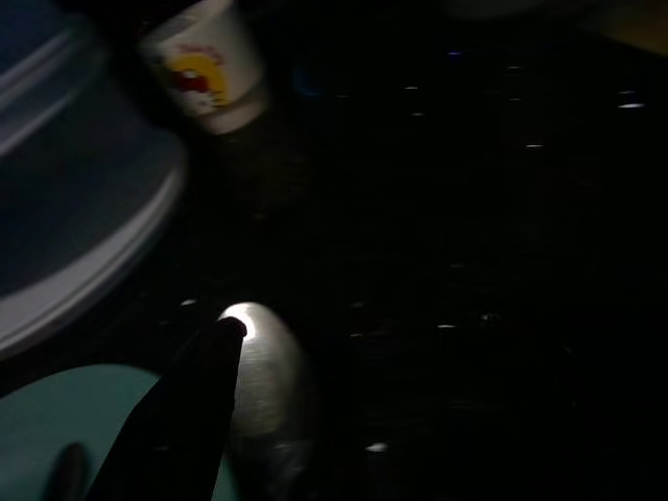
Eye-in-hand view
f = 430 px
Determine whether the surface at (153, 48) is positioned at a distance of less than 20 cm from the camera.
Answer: No.
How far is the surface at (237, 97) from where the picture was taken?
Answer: Roughly 32.6 cm.
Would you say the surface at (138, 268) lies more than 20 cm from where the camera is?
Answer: Yes.
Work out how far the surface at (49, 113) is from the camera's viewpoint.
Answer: Roughly 20.9 cm.
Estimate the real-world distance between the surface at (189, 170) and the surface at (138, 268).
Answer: Roughly 9.0 cm.
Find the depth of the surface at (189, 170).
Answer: Roughly 32.3 cm.
